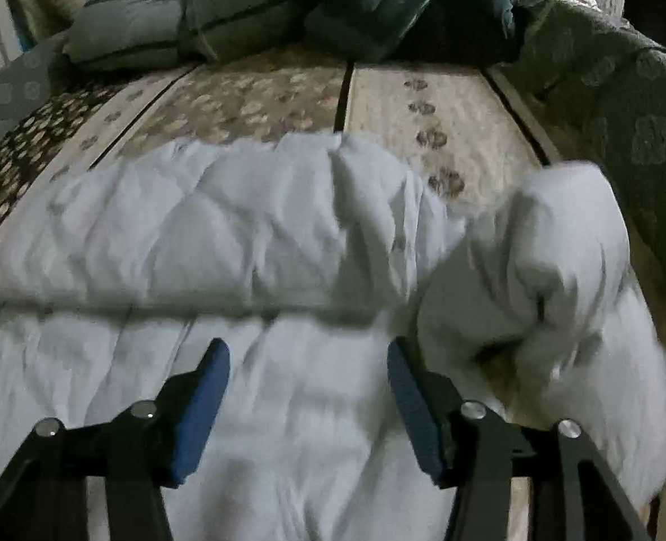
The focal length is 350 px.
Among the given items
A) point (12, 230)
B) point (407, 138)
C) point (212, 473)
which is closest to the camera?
point (212, 473)

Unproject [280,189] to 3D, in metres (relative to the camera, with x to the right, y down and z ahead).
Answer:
(-0.038, -0.058, 0.243)

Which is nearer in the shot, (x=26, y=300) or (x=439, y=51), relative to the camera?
(x=26, y=300)

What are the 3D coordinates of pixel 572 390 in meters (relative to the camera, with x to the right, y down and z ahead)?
(0.176, 0.089, 0.198)

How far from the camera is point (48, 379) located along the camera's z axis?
0.665 feet

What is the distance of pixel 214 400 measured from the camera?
94 millimetres

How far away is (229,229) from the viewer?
0.772 ft

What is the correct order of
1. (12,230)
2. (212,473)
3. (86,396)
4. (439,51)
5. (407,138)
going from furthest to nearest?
(439,51)
(407,138)
(12,230)
(86,396)
(212,473)

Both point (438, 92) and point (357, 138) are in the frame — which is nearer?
point (357, 138)

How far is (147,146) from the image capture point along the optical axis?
1.652 feet

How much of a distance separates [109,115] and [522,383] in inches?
35.10

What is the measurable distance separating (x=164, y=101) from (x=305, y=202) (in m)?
0.614

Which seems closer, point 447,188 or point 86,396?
point 86,396

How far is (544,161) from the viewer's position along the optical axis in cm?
40.4

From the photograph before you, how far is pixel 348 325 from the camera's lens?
0.235 m

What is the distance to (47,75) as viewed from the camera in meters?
0.761

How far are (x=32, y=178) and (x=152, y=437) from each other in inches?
29.55

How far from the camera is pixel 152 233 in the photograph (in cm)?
24.6

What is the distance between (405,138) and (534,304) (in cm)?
35.3

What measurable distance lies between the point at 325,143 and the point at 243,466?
29.8cm

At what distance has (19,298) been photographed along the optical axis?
0.793 feet

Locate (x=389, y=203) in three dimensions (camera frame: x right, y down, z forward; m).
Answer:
(0.045, -0.052, 0.266)

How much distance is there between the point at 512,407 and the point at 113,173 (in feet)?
1.363
